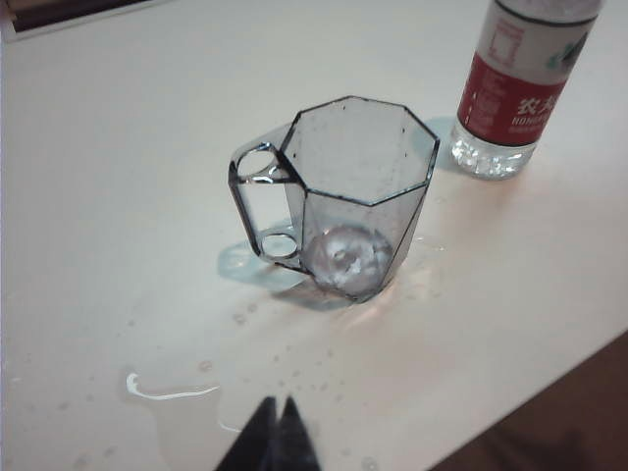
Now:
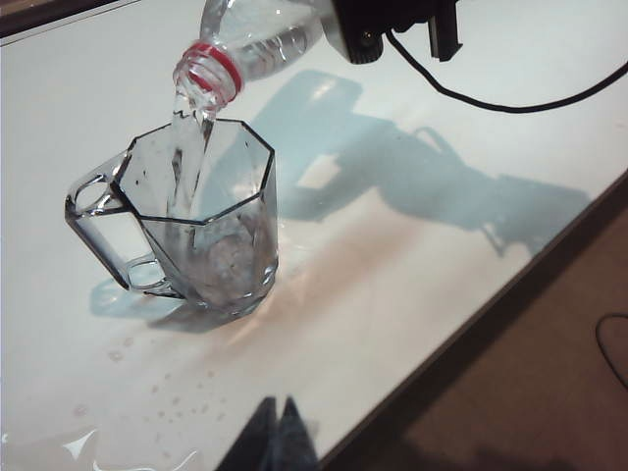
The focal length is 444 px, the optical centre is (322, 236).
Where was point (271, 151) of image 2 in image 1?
[436, 142]
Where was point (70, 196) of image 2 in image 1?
[233, 162]
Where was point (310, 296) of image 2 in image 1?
[432, 294]
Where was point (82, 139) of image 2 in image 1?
[216, 105]
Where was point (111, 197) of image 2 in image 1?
[276, 167]
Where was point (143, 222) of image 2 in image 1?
[309, 195]
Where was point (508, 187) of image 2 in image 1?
out of view
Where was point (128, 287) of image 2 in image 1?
[259, 255]
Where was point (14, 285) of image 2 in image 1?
[149, 235]
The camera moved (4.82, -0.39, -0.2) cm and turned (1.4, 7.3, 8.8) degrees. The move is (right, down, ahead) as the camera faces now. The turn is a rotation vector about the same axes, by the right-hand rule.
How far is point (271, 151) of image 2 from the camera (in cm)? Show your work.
Same point in image 1: (436, 142)
Lens distortion: small
Corrected for the turn = (436, 142) rotated by (-1.4, -7.3, -8.8) degrees = (363, 144)
Parallax in x = 363 - 271 = 92 px
Pixels from centre = 363 - 322 = 41 px
Depth = (focal length × move right - pixels from centre × move ahead) / parallax = (444 × 4.82 - 41 × (-0.2)) / 92 = (2140.08 - (-8.2)) / 92 = 2148.28 / 92 = 23.4 cm
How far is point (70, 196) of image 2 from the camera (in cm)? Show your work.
Same point in image 1: (233, 162)
Lens distortion: small
Corrected for the turn = (233, 162) rotated by (-1.4, -7.3, -8.8) degrees = (163, 190)
Parallax in x = 163 - 70 = 93 px
Pixels from centre = 163 - 322 = -159 px
Depth = (focal length × move right - pixels from centre × move ahead) / parallax = (444 × 4.82 - (-159) × (-0.2)) / 93 = (2140.08 - 31.8) / 93 = 2108.28 / 93 = 22.7 cm
